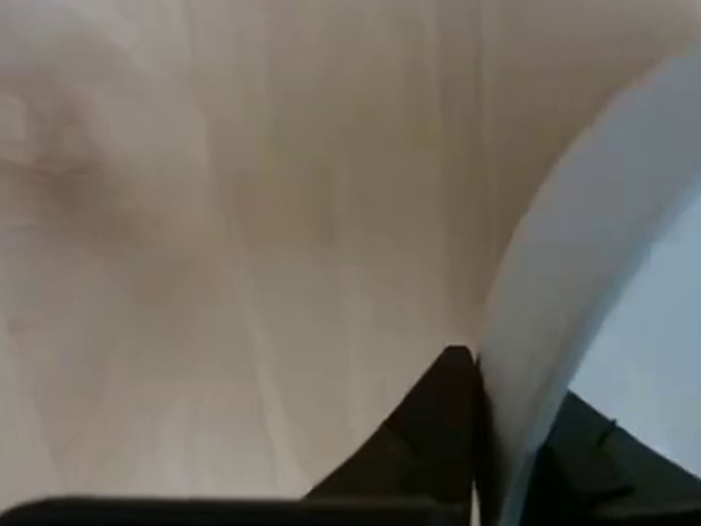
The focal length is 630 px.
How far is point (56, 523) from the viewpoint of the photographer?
3.7cm

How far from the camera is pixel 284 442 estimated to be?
0.157 m

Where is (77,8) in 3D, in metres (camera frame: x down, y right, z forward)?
(-0.045, -0.048, 0.115)

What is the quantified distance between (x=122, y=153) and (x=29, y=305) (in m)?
0.038

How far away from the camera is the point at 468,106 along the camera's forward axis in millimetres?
132

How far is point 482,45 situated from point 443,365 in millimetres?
72

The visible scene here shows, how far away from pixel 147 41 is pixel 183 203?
32 mm

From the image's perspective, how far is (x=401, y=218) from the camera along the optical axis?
139 mm

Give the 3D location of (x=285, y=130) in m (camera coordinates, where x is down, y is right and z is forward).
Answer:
(-0.027, -0.013, 0.128)

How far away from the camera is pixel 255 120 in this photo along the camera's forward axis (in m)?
0.126

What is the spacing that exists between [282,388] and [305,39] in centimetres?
7.9

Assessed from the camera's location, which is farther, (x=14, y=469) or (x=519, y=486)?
(x=14, y=469)

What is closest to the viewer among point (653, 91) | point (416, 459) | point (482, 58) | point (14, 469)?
point (416, 459)

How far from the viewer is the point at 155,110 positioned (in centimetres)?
12.3

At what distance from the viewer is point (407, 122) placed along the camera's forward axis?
0.131 meters

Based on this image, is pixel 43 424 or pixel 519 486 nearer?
pixel 519 486

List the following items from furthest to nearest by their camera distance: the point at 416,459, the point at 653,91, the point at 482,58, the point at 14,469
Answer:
1. the point at 14,469
2. the point at 482,58
3. the point at 653,91
4. the point at 416,459

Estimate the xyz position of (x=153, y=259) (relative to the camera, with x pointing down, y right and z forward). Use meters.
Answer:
(-0.001, -0.041, 0.134)

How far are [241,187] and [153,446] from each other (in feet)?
0.218

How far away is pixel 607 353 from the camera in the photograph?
127mm

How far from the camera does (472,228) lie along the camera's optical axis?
14.2 centimetres
